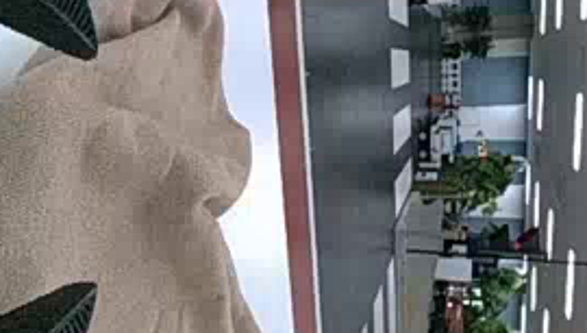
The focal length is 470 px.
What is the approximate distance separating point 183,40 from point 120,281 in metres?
0.210

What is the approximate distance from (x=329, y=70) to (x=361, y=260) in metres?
2.109

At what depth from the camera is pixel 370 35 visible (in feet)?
17.409

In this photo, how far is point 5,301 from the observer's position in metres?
0.252

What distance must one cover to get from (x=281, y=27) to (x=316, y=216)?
1.380 meters

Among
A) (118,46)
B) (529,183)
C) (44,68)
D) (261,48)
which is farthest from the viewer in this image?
(529,183)

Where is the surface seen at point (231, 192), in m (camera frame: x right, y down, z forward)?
(-0.059, 0.025, 0.448)

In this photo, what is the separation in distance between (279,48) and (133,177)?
8.379 ft

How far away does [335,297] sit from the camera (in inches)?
155.82

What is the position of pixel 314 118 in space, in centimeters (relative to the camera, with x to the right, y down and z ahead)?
(14.7, -34.6, 342.1)

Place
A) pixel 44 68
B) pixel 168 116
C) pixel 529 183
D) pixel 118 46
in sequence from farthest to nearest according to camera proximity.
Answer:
pixel 529 183
pixel 168 116
pixel 118 46
pixel 44 68

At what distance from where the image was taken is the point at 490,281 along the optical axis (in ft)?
34.974

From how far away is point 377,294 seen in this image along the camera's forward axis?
557.9cm

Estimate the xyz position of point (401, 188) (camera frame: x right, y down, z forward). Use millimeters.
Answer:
(1652, 336, 7304)

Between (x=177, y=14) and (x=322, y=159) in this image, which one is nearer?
(x=177, y=14)

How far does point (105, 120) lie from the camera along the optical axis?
29.8 centimetres

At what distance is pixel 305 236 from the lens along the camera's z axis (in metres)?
3.211

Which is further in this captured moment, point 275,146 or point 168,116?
point 275,146

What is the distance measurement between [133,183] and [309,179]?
9.809 ft

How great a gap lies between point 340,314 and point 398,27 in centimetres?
477.2

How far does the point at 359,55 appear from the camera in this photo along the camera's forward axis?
478.0cm

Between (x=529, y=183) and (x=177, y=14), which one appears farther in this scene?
(x=529, y=183)

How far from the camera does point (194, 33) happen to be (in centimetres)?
42.4
